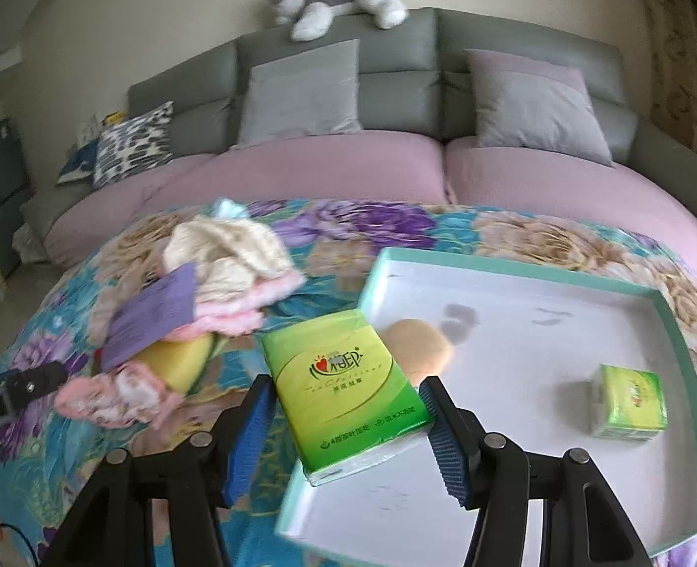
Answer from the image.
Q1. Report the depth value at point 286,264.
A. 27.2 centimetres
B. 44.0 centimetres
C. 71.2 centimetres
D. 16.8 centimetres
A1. A

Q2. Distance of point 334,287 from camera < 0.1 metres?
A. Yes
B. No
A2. B

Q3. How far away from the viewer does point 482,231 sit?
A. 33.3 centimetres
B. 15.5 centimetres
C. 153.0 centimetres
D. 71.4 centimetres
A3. A

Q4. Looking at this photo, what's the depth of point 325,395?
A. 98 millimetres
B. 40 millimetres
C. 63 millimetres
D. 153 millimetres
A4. A

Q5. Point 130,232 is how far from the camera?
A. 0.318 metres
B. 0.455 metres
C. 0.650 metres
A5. B

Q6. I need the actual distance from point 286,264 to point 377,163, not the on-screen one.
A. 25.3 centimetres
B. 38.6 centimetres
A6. B

